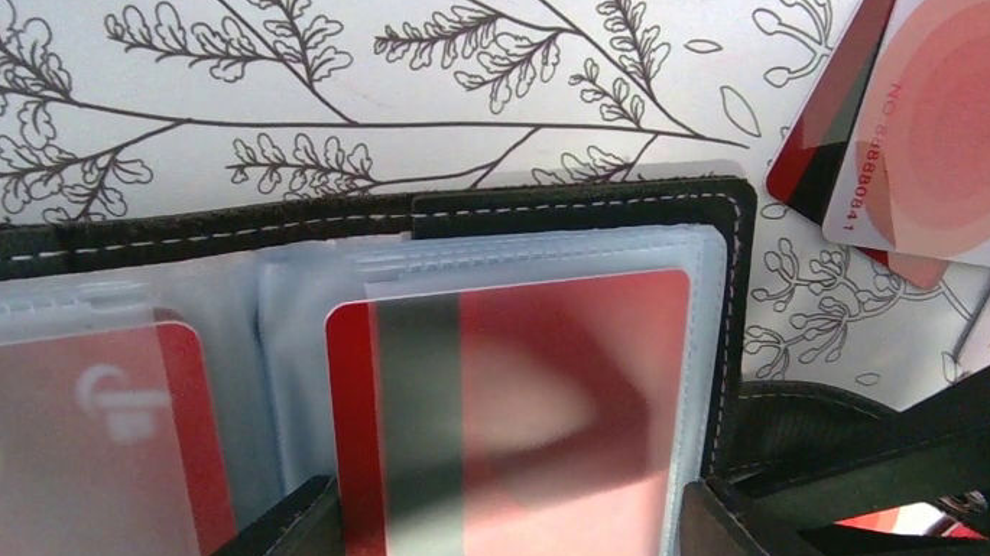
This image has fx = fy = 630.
In the wrist camera image, the vertical offset of the red card at (x=62, y=501) from the gripper's pointing line is 1.2 centimetres up.
Relative to the jaws, the side-to-side position of the red card at (x=62, y=501) is 6.0 centimetres to the left.
The red card at (x=62, y=501) appears at a camera distance of 8.0 centimetres.
